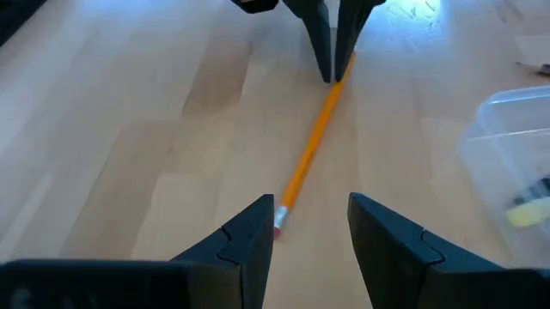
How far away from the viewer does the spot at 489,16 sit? Around 26.7 cm.
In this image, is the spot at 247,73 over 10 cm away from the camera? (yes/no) Yes.
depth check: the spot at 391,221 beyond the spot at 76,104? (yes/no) No.
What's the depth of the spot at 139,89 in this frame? Around 25.4 cm.
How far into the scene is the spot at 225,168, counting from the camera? Around 19.9 cm.
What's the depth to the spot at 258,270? Around 7.6 cm.
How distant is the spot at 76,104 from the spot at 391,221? Around 28.3 cm.
